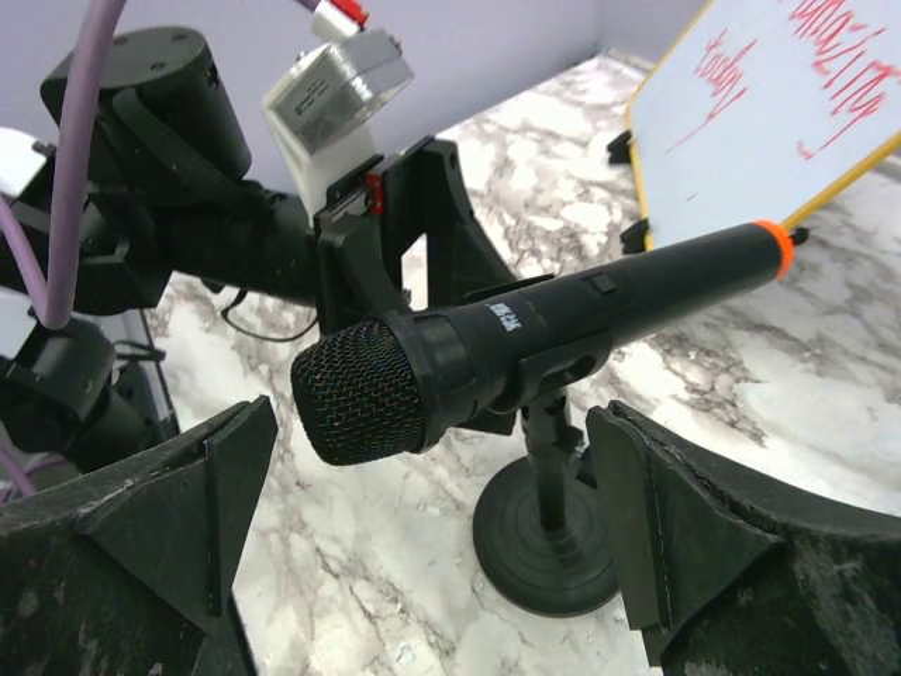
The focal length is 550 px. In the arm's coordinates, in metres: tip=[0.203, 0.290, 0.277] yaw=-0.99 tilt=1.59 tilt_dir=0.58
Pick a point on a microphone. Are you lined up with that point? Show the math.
Microphone: at (383, 386)
Going straight down, the gripper lands at: (514, 646)
Error right in the image ≈ -0.017 m
Error up in the image ≈ 0.016 m
Image right, in the arm's axes = (cos(yaw), sin(yaw)) = (cos(-0.99), sin(-0.99)) = (0.549, -0.836)
Image up, in the arm's axes = (-sin(yaw), cos(yaw)) = (0.836, 0.549)
Move = error right × image right + error up × image up = -0.017 × (0.549, -0.836) + 0.016 × (0.836, 0.549) = (0.004, 0.023) m
Goal = tip + move = (0.203, 0.290) + (0.004, 0.023) = (0.207, 0.313) m
Length of the move = √(0.004² + 0.023²) = 0.023 m
Lined up (within 0.02 m)? 0.023 ≥ 0.02, so no
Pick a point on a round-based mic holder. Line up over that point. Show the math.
Round-based mic holder: at (539, 527)
Going straight down, the gripper lands at: (514, 646)
Error right in the image ≈ 0.023 m
Error up in the image ≈ 0.068 m
Image right, in the arm's axes = (cos(yaw), sin(yaw)) = (cos(-0.99), sin(-0.99)) = (0.549, -0.836)
Image up, in the arm's axes = (-sin(yaw), cos(yaw)) = (0.836, 0.549)
Move = error right × image right + error up × image up = 0.023 × (0.549, -0.836) + 0.068 × (0.836, 0.549) = (0.069, 0.018) m
Goal = tip + move = (0.203, 0.290) + (0.069, 0.018) = (0.272, 0.308) m
Length of the move = √(0.069² + 0.018²) = 0.071 m
Already lined up (within 0.02 m)? 0.071 ≥ 0.02, so no
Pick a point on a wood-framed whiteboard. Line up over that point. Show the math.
Wood-framed whiteboard: at (770, 104)
Going straight down, the gripper lands at: (514, 646)
Error right in the image ≈ 0.237 m
Error up in the image ≈ 0.334 m
Image right, in the arm's axes = (cos(yaw), sin(yaw)) = (cos(-0.99), sin(-0.99)) = (0.549, -0.836)
Image up, in the arm's axes = (-sin(yaw), cos(yaw)) = (0.836, 0.549)
Move = error right × image right + error up × image up = 0.237 × (0.549, -0.836) + 0.334 × (0.836, 0.549) = (0.409, -0.015) m
Goal = tip + move = (0.203, 0.290) + (0.409, -0.015) = (0.612, 0.275) m
Length of the move = √(0.409² + (-0.015)²) = 0.409 m
Already lined up (within 0.02 m)? 0.409 ≥ 0.02, so no
